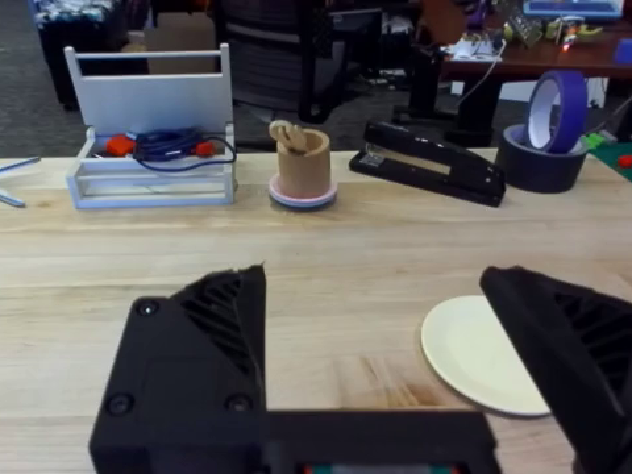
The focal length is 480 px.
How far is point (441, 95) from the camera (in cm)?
282.7
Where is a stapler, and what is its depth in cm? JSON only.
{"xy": [429, 161], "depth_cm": 56.2}
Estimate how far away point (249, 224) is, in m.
0.523
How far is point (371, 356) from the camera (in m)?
0.373
